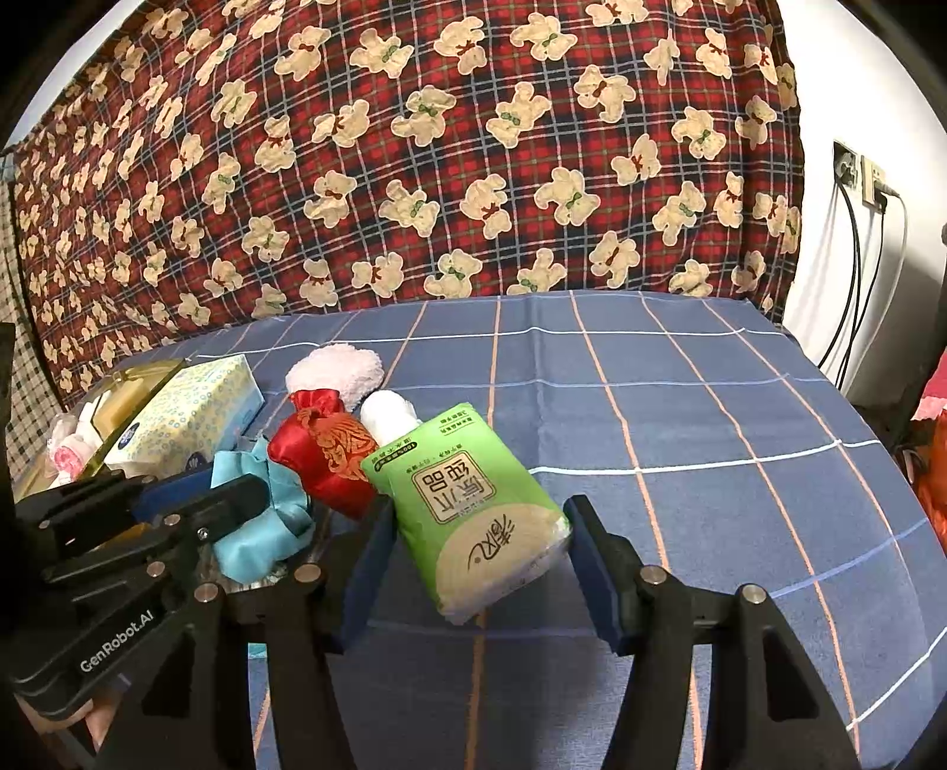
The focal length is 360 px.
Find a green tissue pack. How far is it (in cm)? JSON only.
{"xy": [481, 531], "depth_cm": 10.6}
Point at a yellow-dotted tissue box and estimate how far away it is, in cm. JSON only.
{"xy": [199, 415], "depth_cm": 20.1}
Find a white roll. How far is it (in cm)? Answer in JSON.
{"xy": [389, 415], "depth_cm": 20.8}
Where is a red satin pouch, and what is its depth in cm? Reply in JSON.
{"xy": [320, 442], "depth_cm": 16.2}
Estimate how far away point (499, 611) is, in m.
0.140
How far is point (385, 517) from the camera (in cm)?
10.8
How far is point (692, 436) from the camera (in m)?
0.212
